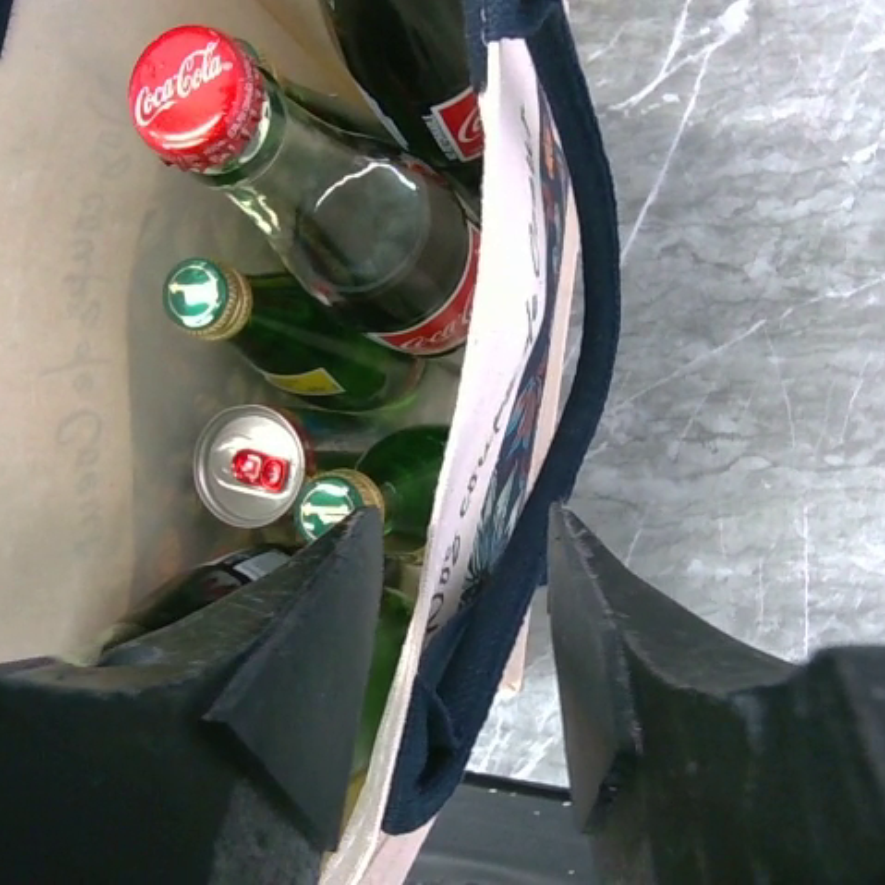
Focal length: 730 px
gap fingertips the bag near (39, 331)	19.3 cm
